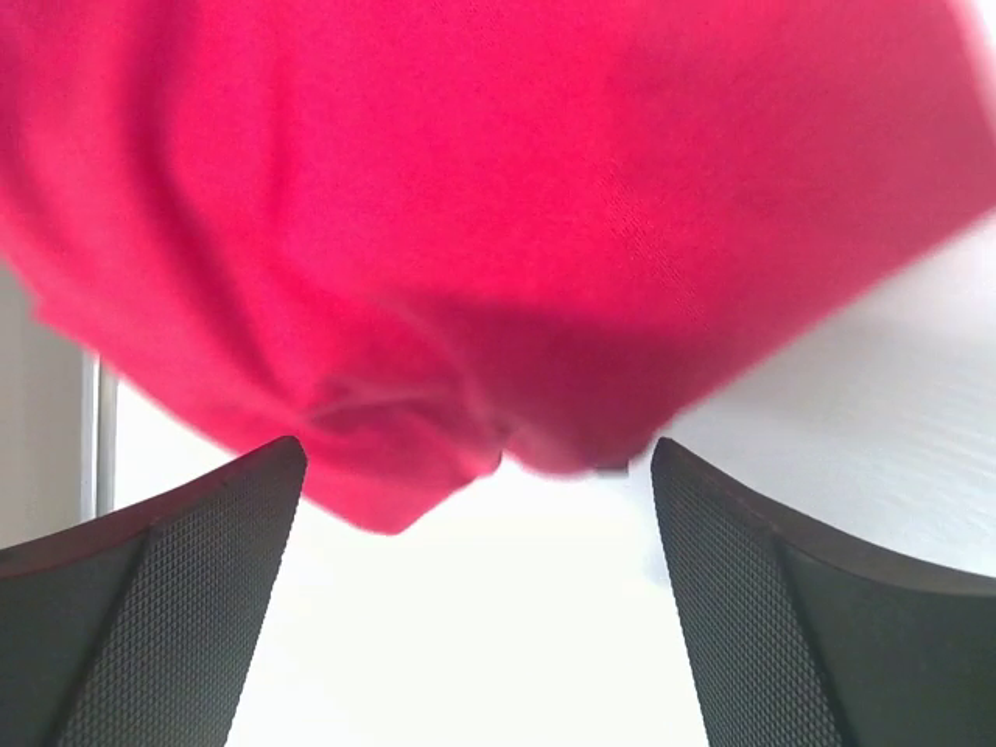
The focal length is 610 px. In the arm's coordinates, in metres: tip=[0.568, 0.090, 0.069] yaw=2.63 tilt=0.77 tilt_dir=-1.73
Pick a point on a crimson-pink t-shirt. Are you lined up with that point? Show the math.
Crimson-pink t-shirt: at (498, 203)
Going straight down, the gripper lands at: (499, 428)
Gap right in the image ≈ 0.003 m
Gap up in the image ≈ 0.059 m
Image right, in the arm's axes = (cos(yaw), sin(yaw)) = (cos(2.63), sin(2.63)) = (-0.872, 0.490)
Image up, in the arm's axes = (-sin(yaw), cos(yaw)) = (-0.490, -0.872)
Move = gap right × image right + gap up × image up = 0.003 × (-0.872, 0.490) + 0.059 × (-0.490, -0.872) = (-0.032, -0.050) m
Target = tip + move = (0.568, 0.090) + (-0.032, -0.050) = (0.536, 0.040) m
Length of the move = √((-0.032)² + (-0.050)²) = 0.059 m
Lined up (within 0.02 m)? 0.059 ≥ 0.02, so no
